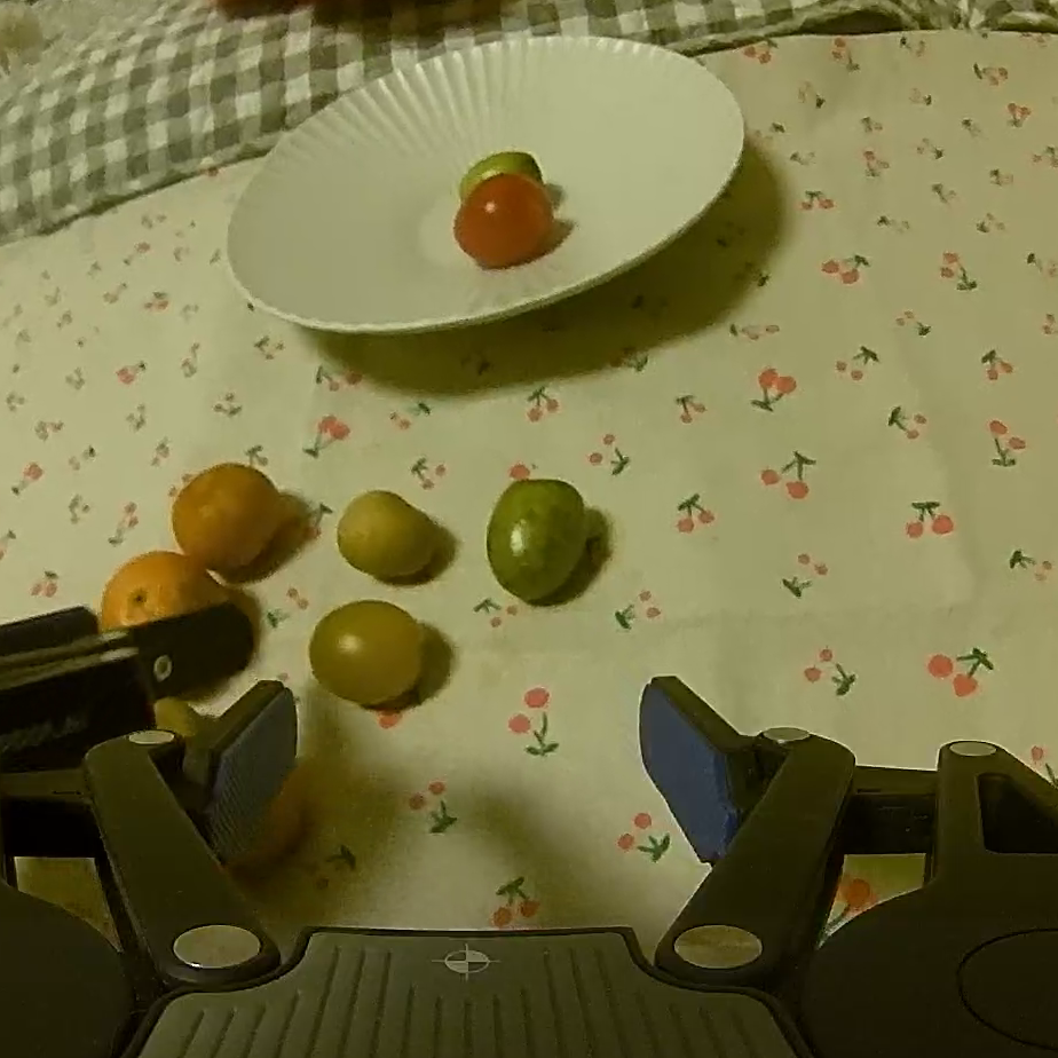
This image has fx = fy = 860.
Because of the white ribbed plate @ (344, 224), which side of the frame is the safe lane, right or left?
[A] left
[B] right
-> B
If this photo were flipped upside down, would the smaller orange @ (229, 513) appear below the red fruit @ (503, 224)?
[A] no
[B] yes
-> A
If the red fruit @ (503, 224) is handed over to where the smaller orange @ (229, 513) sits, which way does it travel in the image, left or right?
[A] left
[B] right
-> A
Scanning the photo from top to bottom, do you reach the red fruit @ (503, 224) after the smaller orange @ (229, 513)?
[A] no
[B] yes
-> A
